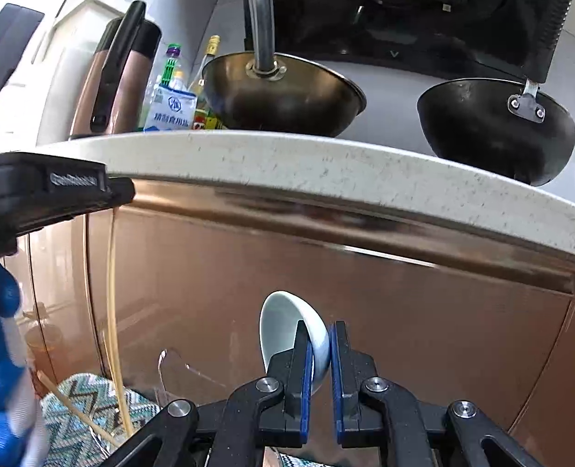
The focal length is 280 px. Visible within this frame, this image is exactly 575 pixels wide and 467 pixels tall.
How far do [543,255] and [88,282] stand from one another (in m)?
0.526

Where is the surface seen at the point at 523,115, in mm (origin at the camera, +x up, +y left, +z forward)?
(174, -313, 264)

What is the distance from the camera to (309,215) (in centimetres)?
22.4

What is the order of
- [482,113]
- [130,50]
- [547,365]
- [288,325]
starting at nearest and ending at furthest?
[288,325], [547,365], [482,113], [130,50]

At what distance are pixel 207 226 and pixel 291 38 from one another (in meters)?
0.737

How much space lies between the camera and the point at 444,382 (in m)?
0.207

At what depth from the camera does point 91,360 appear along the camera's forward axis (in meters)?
0.357

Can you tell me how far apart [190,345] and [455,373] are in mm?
271

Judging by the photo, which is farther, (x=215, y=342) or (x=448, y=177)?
(x=215, y=342)

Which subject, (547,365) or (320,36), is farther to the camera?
(320,36)

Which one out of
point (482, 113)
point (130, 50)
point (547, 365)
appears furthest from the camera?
point (130, 50)

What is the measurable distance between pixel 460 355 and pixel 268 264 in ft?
0.625

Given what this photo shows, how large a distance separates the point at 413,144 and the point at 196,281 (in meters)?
0.694

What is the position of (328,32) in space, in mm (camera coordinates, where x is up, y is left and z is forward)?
(581, -97, 663)

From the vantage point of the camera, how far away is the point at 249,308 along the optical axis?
0.826 ft

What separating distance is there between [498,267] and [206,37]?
44.87 inches

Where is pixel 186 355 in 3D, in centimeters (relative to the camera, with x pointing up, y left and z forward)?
(-13.3, 11.6, 28.5)

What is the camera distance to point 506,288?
0.600ft

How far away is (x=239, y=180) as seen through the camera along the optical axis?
0.232 metres

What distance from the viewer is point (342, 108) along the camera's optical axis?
0.462 meters

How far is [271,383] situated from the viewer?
0.244 feet

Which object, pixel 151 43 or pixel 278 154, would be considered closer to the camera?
pixel 278 154

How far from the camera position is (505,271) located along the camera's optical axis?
0.598 feet
